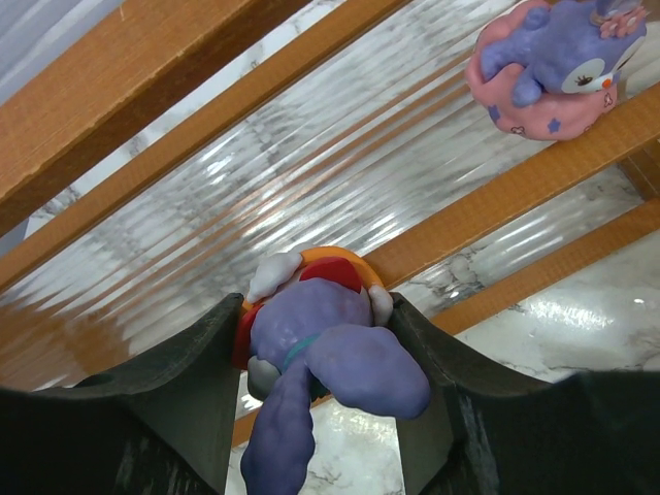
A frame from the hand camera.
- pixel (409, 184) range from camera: 35 centimetres.
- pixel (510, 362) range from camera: 31 centimetres.
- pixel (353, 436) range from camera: 34 centimetres.
